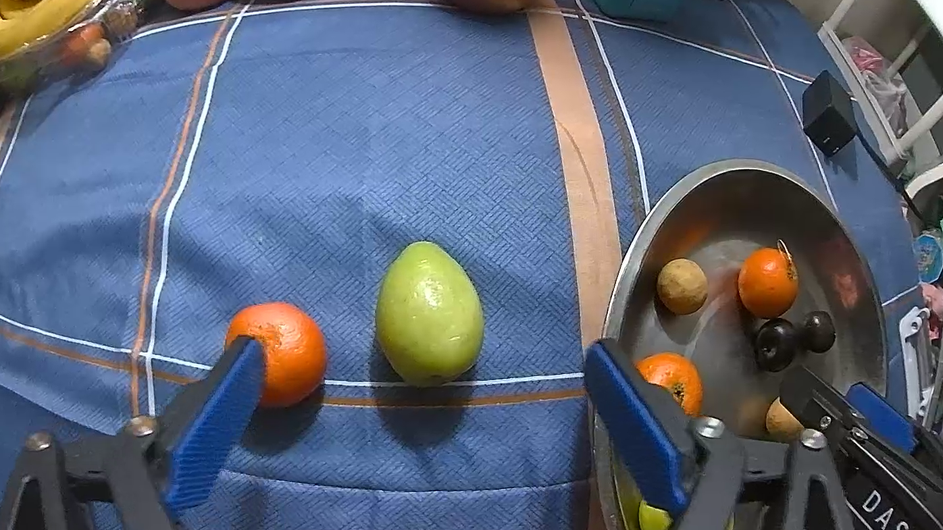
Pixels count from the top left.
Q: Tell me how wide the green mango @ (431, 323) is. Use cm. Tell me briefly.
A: The breadth of the green mango @ (431, 323) is about 3.9 cm.
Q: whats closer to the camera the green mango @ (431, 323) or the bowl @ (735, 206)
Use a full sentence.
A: For the green mango @ (431, 323) versus the bowl @ (735, 206), closer to the camera is the green mango.
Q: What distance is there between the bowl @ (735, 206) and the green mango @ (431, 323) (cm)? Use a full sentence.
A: The Euclidean distance from the bowl @ (735, 206) to the green mango @ (431, 323) measures 17.4 cm.
